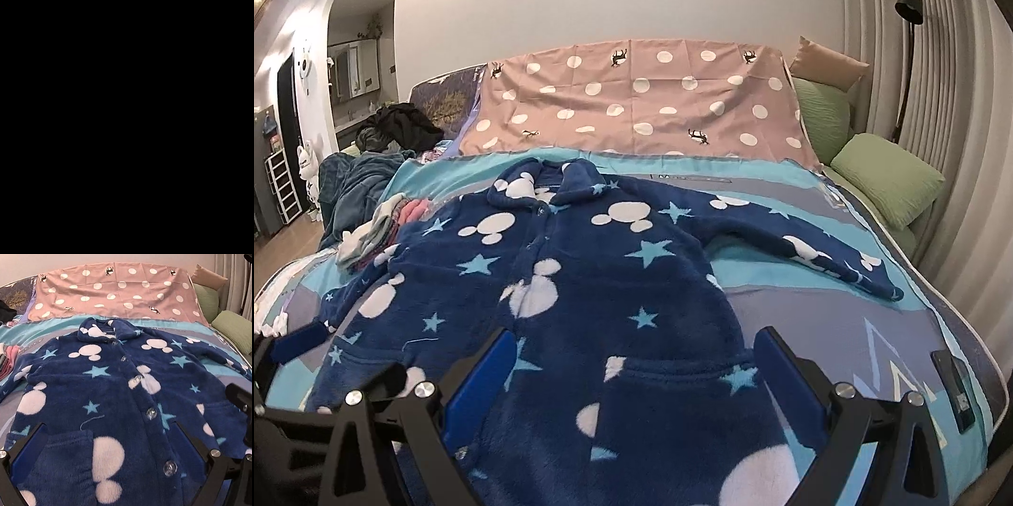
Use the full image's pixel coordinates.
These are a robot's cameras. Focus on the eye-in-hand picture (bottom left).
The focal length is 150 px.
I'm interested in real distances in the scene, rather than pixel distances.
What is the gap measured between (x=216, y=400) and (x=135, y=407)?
16.7cm

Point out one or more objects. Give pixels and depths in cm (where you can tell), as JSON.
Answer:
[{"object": "fleece garment", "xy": [101, 388], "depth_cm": 25.2}, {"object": "bed", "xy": [217, 331]}]

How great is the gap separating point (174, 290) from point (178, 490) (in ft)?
4.43

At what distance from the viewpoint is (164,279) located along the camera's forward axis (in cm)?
105.0

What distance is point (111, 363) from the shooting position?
0.32 meters

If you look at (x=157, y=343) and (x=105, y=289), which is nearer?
(x=157, y=343)

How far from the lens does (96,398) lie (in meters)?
0.23

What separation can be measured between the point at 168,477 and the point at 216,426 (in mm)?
114

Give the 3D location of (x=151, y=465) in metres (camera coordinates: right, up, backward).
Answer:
(0.031, -0.097, -0.146)

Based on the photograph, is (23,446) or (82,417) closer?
(23,446)

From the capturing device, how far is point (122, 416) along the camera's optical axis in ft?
0.68

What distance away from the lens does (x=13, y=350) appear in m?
0.54

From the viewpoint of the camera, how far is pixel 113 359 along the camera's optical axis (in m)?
0.34

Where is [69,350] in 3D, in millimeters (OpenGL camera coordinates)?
(-151, 80, -364)

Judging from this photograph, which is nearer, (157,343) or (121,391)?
(121,391)

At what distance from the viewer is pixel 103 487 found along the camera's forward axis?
12.3 cm

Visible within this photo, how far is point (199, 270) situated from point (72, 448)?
1616 mm

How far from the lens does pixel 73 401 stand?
8.82 inches
